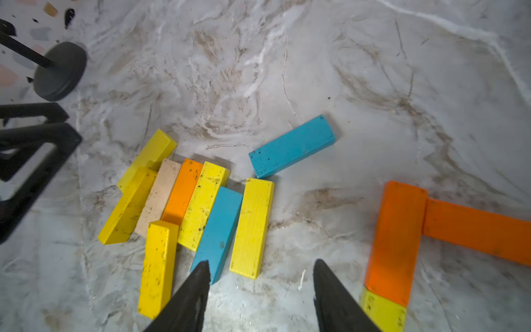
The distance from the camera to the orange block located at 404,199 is 16.1cm.
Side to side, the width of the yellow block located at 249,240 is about 3.0cm.
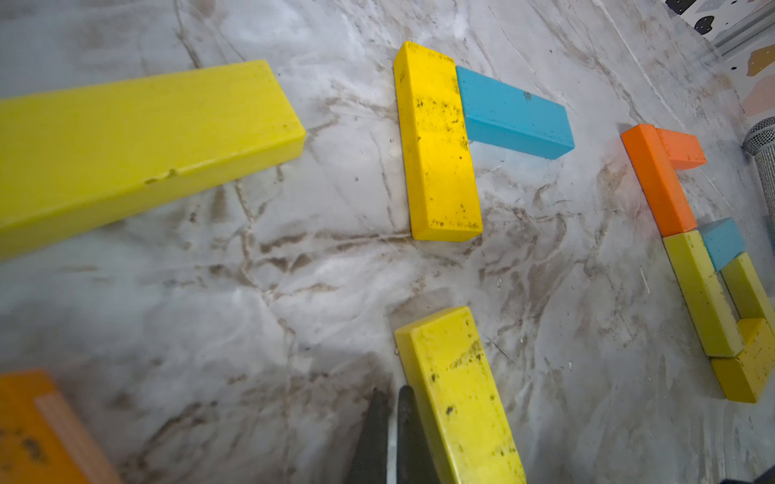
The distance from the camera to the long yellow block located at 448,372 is 9.7cm.
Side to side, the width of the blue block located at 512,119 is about 3.3cm.
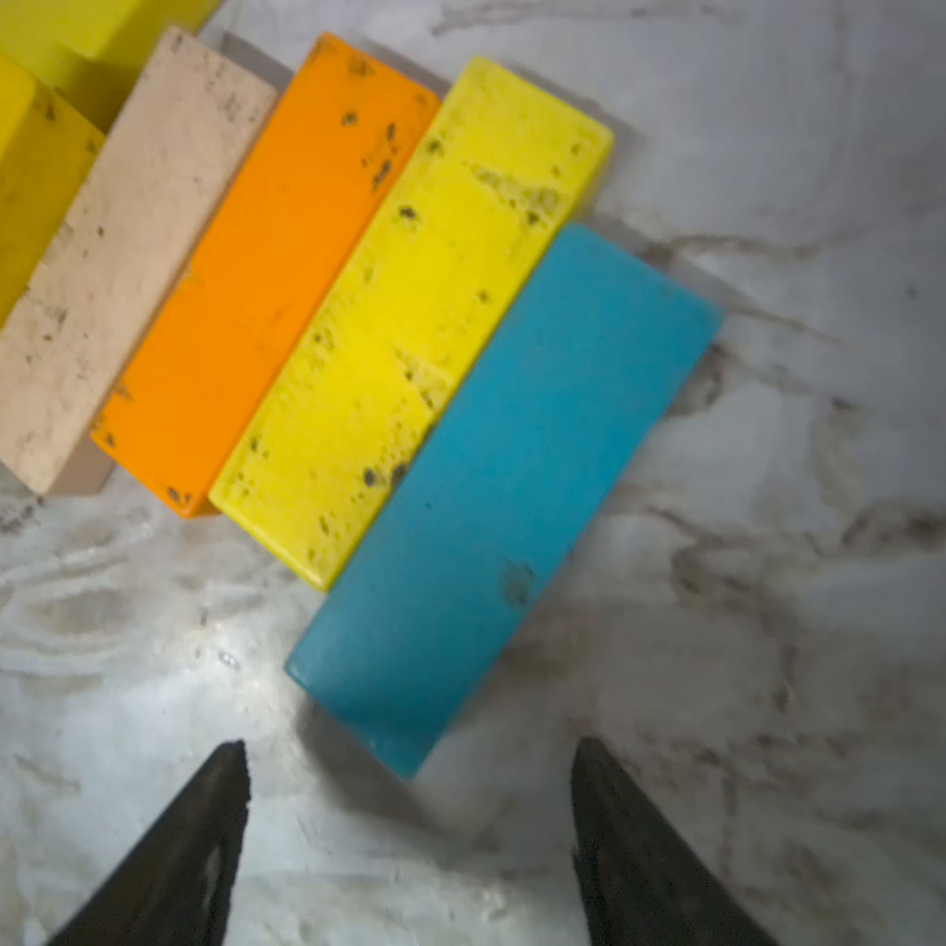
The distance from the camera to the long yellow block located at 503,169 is 9.1cm.
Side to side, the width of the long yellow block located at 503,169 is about 2.9cm.
